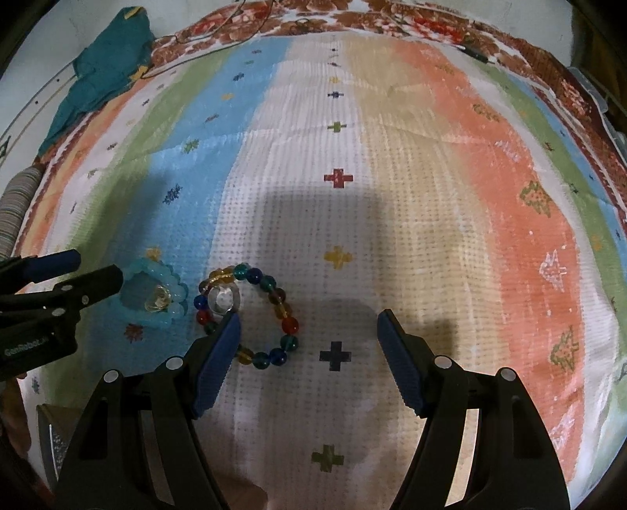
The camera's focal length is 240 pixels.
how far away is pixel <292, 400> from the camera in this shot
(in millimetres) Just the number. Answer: 110
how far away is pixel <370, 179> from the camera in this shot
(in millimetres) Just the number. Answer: 162
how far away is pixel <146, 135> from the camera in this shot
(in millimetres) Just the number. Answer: 234
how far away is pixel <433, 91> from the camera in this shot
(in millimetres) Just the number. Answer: 222
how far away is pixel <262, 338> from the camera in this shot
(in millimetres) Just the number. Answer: 126
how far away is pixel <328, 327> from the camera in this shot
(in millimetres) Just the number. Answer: 125
